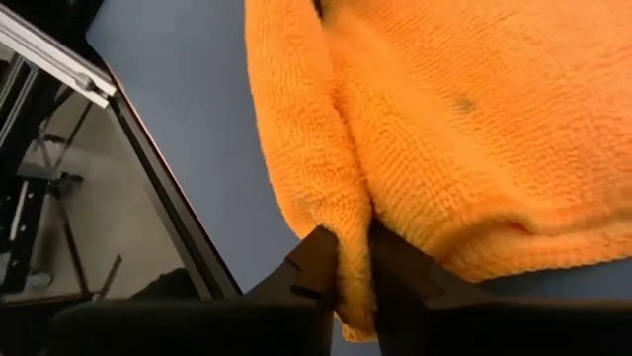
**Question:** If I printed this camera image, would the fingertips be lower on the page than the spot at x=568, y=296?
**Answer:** no

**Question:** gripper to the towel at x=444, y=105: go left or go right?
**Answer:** right

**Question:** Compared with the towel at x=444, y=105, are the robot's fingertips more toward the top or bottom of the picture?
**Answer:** bottom

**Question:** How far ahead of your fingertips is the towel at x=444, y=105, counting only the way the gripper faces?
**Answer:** 9 millimetres

